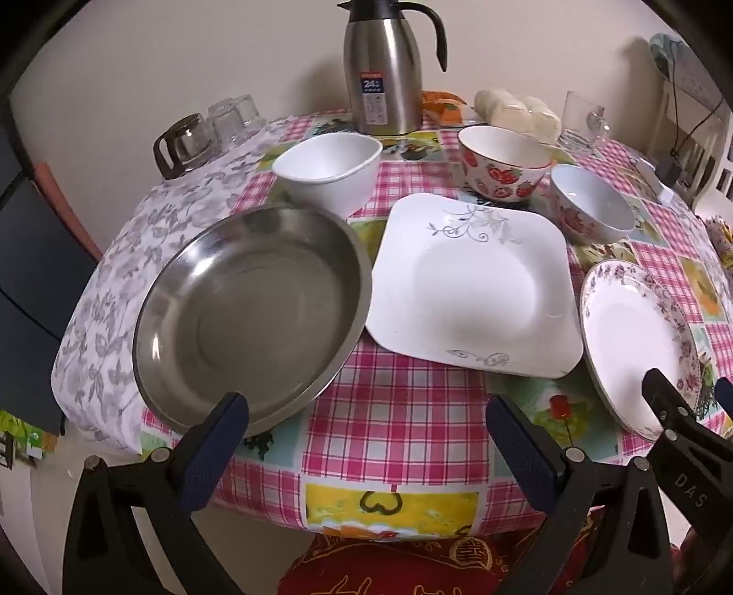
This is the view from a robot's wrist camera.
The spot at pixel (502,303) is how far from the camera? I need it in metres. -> The camera is separated from the spot at pixel (502,303) by 0.209 metres.
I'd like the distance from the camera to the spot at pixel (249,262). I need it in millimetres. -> The depth of the spot at pixel (249,262) is 273 millimetres.
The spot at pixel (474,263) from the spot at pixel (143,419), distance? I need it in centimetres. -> Straight-line distance, the spot at pixel (474,263) to the spot at pixel (143,419): 34.2 centimetres.
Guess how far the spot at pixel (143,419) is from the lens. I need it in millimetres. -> Seen from the camera, the spot at pixel (143,419) lies at a depth of 190 millimetres.
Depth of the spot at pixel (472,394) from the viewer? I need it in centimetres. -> The spot at pixel (472,394) has a depth from the camera of 18.0 centimetres.
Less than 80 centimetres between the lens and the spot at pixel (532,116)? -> Yep.
